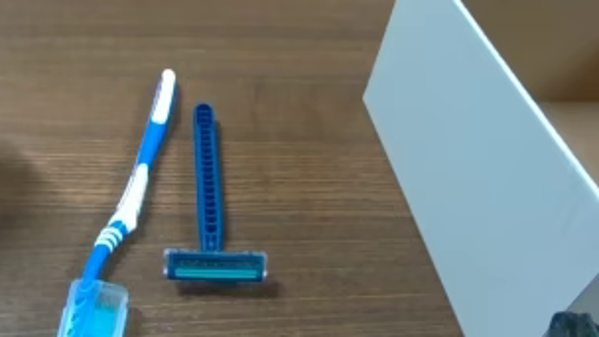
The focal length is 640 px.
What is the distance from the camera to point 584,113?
0.426 metres

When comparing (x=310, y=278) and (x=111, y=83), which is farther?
(x=111, y=83)

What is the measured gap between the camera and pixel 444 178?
1.013 feet

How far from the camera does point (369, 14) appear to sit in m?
0.467

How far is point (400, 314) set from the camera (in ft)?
0.959

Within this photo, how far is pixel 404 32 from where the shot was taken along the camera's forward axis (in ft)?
1.120

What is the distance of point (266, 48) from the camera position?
1.355 ft

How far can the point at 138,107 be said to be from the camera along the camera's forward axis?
350 mm

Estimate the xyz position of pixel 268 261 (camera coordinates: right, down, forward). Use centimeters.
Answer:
(-1.5, 4.2, 29.7)

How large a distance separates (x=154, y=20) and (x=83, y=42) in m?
0.052

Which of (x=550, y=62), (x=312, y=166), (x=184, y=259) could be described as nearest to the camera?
(x=184, y=259)

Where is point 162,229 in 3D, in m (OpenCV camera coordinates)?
(-0.064, 0.028, 0.297)

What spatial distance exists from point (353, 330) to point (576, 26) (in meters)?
0.230

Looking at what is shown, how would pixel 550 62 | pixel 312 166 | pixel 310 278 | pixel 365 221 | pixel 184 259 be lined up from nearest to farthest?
pixel 184 259 → pixel 310 278 → pixel 365 221 → pixel 312 166 → pixel 550 62

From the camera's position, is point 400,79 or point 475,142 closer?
point 475,142

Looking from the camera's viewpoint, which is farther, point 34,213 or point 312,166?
point 312,166

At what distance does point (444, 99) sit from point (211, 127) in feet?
0.392

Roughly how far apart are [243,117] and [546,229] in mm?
178

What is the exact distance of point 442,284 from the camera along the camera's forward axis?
12.20 inches

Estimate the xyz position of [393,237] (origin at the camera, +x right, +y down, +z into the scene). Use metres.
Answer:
(0.045, 0.033, 0.322)

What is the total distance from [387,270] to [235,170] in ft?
0.297

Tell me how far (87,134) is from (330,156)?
0.428 ft

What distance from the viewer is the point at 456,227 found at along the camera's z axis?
0.305 metres
